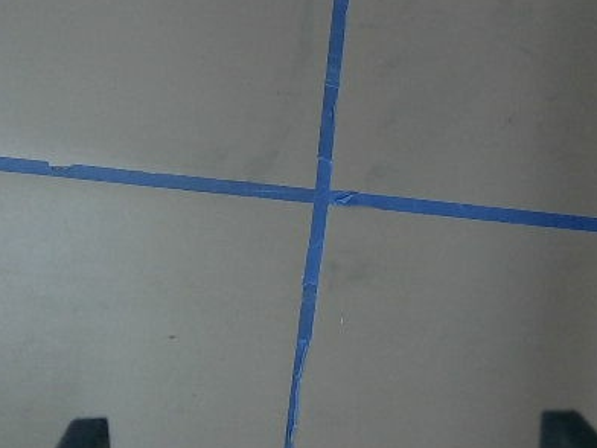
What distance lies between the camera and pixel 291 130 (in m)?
0.481

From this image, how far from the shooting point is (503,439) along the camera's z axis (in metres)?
0.514

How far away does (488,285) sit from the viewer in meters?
0.500

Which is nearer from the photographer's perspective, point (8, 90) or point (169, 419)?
point (8, 90)

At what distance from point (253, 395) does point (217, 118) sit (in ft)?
0.639

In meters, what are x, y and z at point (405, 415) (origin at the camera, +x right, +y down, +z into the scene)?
(0.075, 0.133, 0.509)

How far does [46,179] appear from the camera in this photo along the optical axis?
0.477 meters

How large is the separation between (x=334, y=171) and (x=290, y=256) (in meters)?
0.066

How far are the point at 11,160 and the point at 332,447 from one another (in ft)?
0.981

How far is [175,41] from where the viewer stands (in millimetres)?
470

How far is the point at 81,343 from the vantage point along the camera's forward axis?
0.493 m

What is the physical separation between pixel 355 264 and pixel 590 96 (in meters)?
0.196

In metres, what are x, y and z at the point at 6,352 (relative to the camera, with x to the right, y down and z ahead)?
(-0.203, 0.090, 0.491)

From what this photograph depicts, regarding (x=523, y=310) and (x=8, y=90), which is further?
(x=523, y=310)

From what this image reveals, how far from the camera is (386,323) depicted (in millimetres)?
501

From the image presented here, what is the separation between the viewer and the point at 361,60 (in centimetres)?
47.7

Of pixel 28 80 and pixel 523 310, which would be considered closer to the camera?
pixel 28 80

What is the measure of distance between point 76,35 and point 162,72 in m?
0.063

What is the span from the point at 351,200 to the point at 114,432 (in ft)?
0.760

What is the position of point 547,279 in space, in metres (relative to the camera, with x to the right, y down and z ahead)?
(0.172, 0.038, 0.502)

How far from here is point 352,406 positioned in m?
0.507
